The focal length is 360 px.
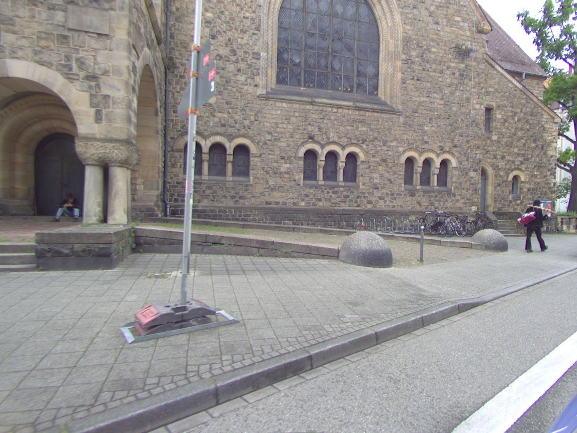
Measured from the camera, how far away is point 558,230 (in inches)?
834

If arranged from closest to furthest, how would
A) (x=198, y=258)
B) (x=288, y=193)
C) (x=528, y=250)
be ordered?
(x=198, y=258), (x=528, y=250), (x=288, y=193)

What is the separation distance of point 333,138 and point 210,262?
35.6ft

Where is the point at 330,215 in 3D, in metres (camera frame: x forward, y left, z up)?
(16.72, -1.97, 0.04)

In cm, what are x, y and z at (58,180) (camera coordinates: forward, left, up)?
(1361, 849, 128)

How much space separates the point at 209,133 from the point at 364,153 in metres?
7.29

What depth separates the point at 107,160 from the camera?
321 inches

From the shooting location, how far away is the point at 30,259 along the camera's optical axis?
6.62 metres

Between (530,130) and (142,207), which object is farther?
(530,130)

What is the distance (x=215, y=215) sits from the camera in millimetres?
15544

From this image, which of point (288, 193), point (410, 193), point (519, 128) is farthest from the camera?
point (519, 128)

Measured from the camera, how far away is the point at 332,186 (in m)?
16.9

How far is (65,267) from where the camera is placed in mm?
6404

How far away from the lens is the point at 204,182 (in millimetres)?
15475

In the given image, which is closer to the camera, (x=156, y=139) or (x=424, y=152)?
(x=156, y=139)

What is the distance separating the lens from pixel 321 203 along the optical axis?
658 inches

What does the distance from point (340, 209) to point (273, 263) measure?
31.3 ft

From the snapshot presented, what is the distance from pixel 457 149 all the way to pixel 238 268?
51.0 ft

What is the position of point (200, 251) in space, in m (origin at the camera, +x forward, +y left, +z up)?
(8.58, 2.07, -0.79)

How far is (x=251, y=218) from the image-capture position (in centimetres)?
1587

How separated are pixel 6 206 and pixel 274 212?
961cm

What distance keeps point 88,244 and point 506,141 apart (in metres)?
21.8

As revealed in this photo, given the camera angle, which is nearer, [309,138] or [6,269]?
[6,269]
